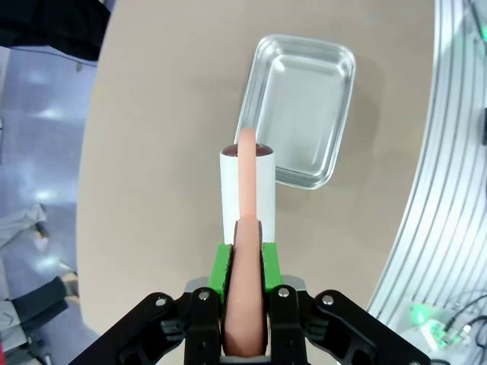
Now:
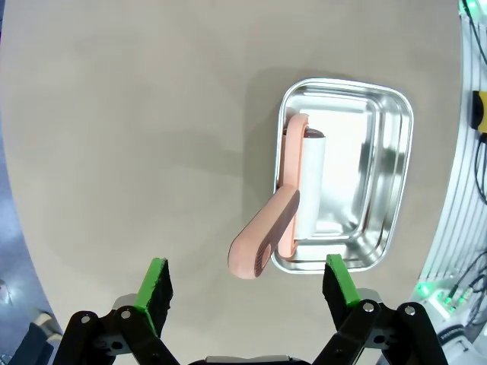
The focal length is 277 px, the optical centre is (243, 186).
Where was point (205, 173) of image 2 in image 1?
[216, 104]
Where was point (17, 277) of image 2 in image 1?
[61, 233]
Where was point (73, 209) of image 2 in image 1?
[127, 118]
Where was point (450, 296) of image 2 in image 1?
[445, 331]
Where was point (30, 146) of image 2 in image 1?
[116, 73]
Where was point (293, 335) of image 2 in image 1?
hidden
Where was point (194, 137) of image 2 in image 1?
[215, 79]
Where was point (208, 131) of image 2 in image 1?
[224, 77]
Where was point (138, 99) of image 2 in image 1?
[189, 53]
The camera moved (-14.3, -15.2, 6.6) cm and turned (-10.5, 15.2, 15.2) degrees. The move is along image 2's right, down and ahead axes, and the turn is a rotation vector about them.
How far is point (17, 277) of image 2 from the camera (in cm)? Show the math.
Match in image 1: (61, 233)
Lens distortion: too large to triangulate
Depth by eye ~ 137.1 cm
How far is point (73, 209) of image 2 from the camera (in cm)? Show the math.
Match in image 1: (127, 118)
Lens distortion: too large to triangulate
Depth by eye ~ 29.8 cm
